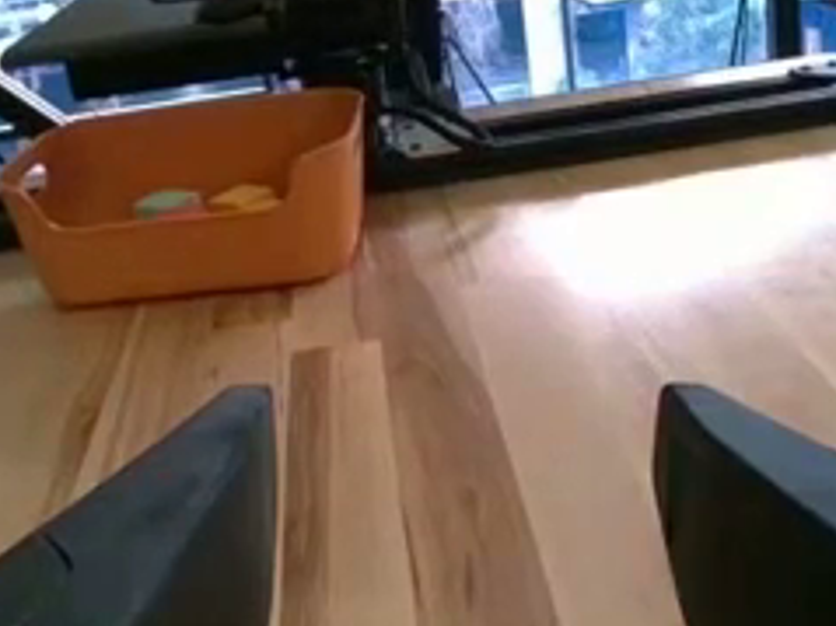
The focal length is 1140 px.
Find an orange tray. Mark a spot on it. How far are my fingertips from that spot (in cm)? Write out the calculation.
Where the fingertips would meet: at (484, 432), depth ≈ 10.9 cm
Orange tray: at (187, 267), depth ≈ 62.5 cm
Ahead = object depth - fingertip depth = 62.5 - 10.9 = 51.6 cm
Right of the fingertips ≈ -11.3 cm
Down from the fingertips ≈ -0.2 cm
Distance = sqrt(ahead^2 + right^2 + down^2) = sqrt(51.6^2 + (-11.3)^2 + (-0.2)^2) = 52.8 cm
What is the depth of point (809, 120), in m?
0.768
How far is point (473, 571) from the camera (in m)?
0.379
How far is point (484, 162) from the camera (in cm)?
76.7
